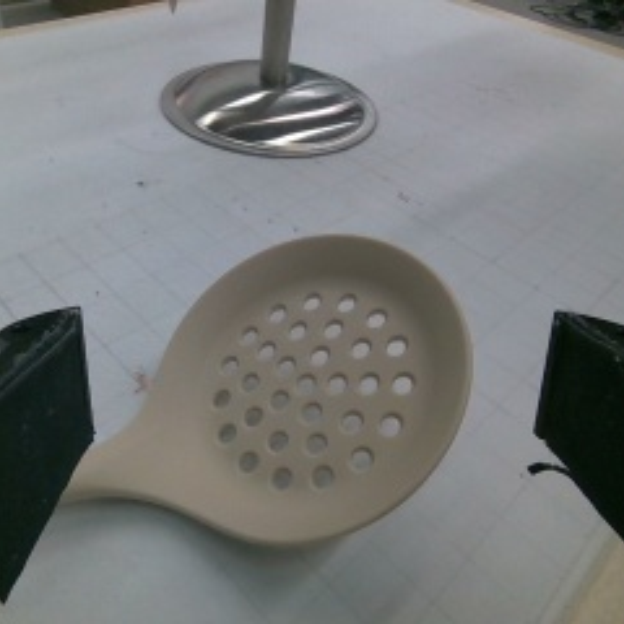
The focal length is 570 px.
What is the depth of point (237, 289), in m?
0.206
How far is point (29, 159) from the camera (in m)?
0.318
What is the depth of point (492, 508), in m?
0.186
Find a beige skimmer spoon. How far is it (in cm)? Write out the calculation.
Position in the image: (289, 435)
Opposite edges: (213, 525), (409, 256)
Span in the image = √((409 − 213)² + (525 − 256)²) = 333 px
True span ≈ 10.2 cm
Distance from the camera = focal length × true span ÷ span in the image = 570 × 10.2 ÷ 333 = 17.5 cm
